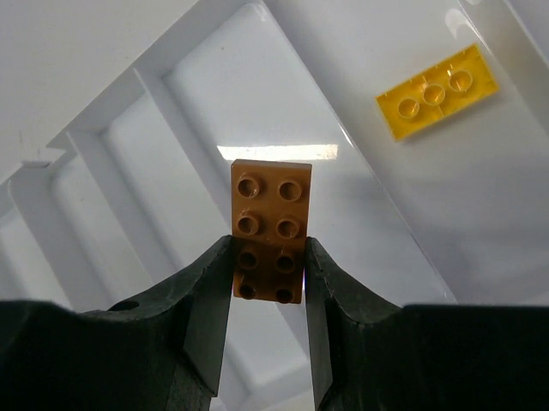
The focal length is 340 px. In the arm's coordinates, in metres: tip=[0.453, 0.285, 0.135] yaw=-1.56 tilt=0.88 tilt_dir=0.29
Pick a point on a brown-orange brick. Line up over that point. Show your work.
Brown-orange brick: at (270, 201)
Going straight down, the gripper lands at: (269, 245)
Gap right in the image ≈ 0.005 m
Gap up in the image ≈ 0.020 m
Image right, in the arm's axes = (cos(yaw), sin(yaw)) = (cos(-1.56), sin(-1.56)) = (0.011, -1.000)
Image up, in the arm's axes = (-sin(yaw), cos(yaw)) = (1.000, 0.011)
Move = gap right · image right + gap up · image up = 0.005 · (0.011, -1.000) + 0.020 · (1.000, 0.011) = (0.020, -0.005) m
New position = tip + move = (0.453, 0.285) + (0.020, -0.005) = (0.473, 0.280) m
Length of the move = √(0.020² + (-0.005)²) = 0.021 m
Lined up before the move (within 0.02 m)? 0.021 ≥ 0.02, so no
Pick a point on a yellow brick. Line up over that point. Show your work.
Yellow brick: at (437, 90)
Going straight down, the gripper lands at: (269, 245)
Gap right in the image ≈ 0.075 m
Gap up in the image ≈ 0.084 m
Image right, in the arm's axes = (cos(yaw), sin(yaw)) = (cos(-1.56), sin(-1.56)) = (0.011, -1.000)
Image up, in the arm's axes = (-sin(yaw), cos(yaw)) = (1.000, 0.011)
Move = gap right · image right + gap up · image up = 0.075 · (0.011, -1.000) + 0.084 · (1.000, 0.011) = (0.085, -0.074) m
New position = tip + move = (0.453, 0.285) + (0.085, -0.074) = (0.538, 0.211) m
Length of the move = √(0.085² + (-0.074)²) = 0.113 m
Lined up before the move (within 0.02 m)? 0.113 ≥ 0.02, so no
